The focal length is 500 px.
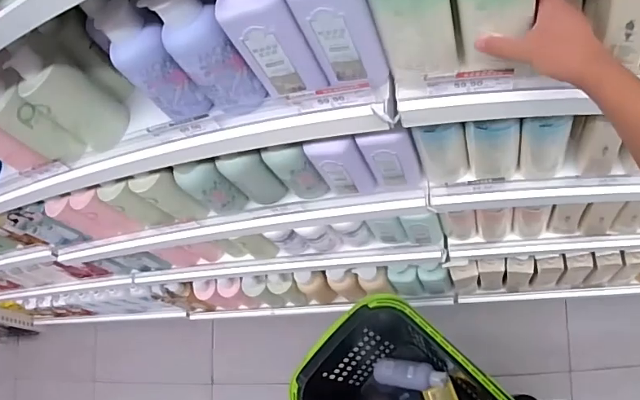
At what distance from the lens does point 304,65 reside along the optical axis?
0.56 m

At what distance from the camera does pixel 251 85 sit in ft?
1.99

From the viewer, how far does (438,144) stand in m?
0.73

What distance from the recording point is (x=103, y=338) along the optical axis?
1.73 meters

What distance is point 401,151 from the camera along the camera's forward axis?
74.5 cm

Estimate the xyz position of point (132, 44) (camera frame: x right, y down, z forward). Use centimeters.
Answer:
(-22.2, -19.1, 54.6)

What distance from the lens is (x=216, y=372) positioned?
62.23 inches

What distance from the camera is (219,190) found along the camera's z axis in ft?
2.84

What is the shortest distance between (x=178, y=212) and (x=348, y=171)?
1.109 ft

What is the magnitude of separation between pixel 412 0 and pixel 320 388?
0.95m

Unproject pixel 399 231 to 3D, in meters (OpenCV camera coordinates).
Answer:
(0.171, 0.068, 1.079)

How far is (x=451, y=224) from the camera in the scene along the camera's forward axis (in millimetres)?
1051

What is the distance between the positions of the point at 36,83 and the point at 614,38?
2.261 feet

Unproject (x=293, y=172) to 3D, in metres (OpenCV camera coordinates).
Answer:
(-0.043, -0.044, 0.804)

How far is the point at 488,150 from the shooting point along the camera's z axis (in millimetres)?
745
